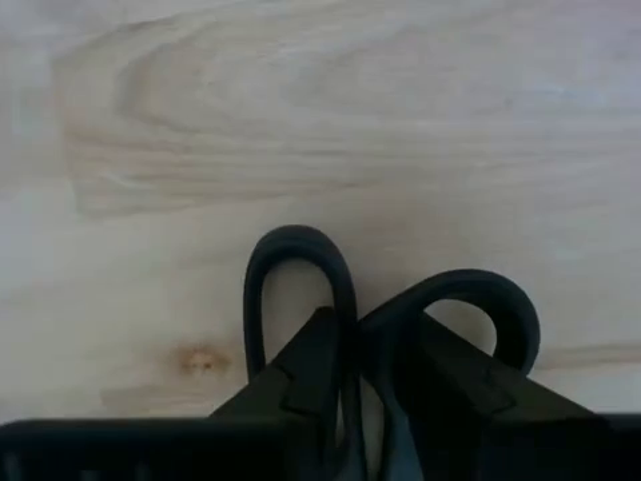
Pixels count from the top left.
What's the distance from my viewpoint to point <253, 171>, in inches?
3.8 in or so.
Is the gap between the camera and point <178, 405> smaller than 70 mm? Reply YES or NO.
NO
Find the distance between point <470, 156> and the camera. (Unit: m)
Depth: 0.092 m.
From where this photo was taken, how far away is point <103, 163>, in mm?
The camera is 102 mm from point <103, 163>.
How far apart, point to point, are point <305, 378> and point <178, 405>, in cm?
My estimate is 5.4 cm.
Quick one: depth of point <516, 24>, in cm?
Its depth is about 8.8 cm.
